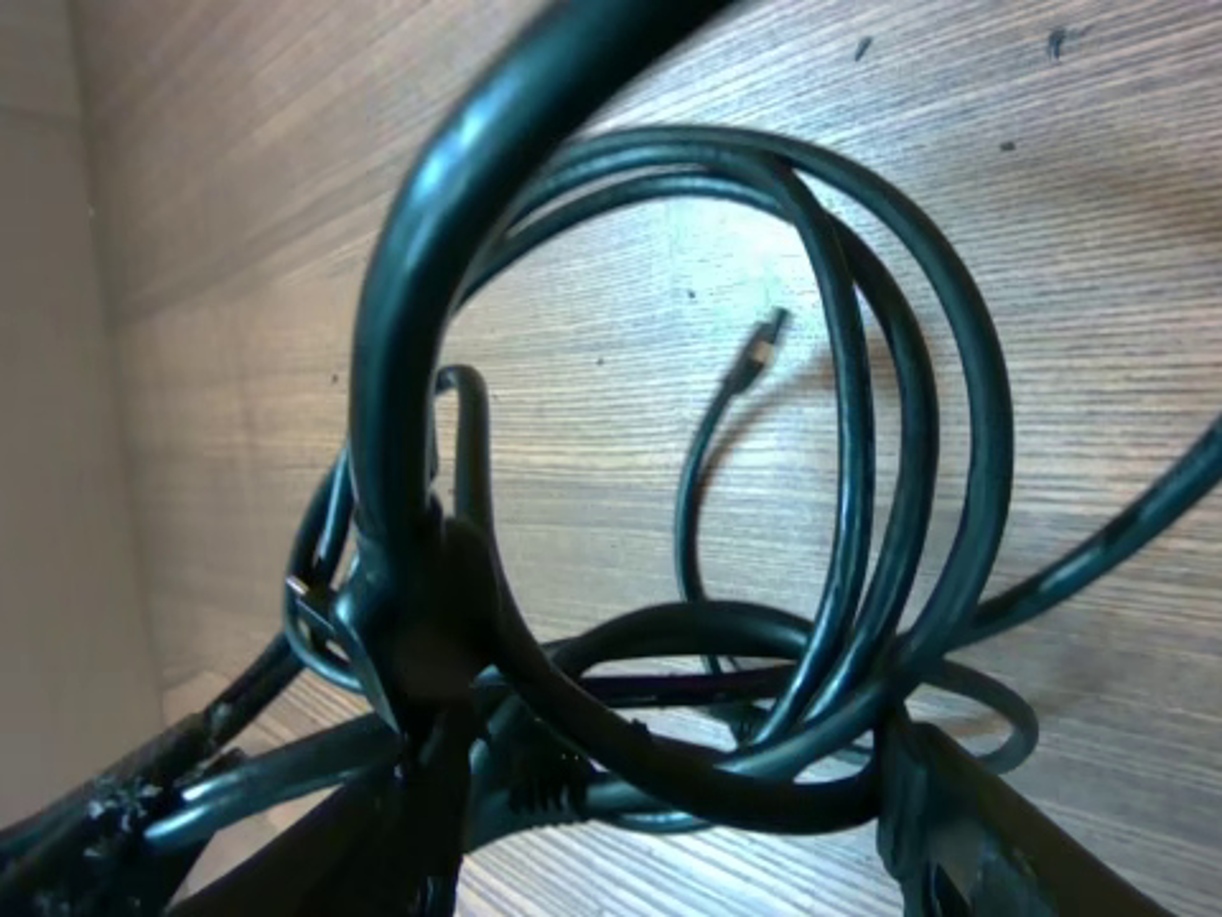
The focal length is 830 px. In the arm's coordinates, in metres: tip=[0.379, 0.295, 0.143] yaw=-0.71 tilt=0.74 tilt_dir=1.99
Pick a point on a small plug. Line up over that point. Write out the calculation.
Small plug: pixel (757, 352)
Spot straight below the gripper: (1062, 532)
Error right in the image ≈ -0.097 m
Error up in the image ≈ 0.045 m
Image right, in the arm's axes = (cos(yaw), sin(yaw)) = (cos(-0.71), sin(-0.71)) = (0.758, -0.652)
Image up, in the arm's axes = (-sin(yaw), cos(yaw)) = (0.652, 0.758)
Move = error right * image right + error up * image up = -0.097 * (0.758, -0.652) + 0.045 * (0.652, 0.758) = (-0.044, 0.097) m
New position = tip + move = (0.379, 0.295) + (-0.044, 0.097) = (0.335, 0.392) m
Distance to move = sqrt((-0.044)^2 + 0.097^2) = 0.107 m
Already lined up (within 0.02 m)? 0.107 >= 0.02, so no
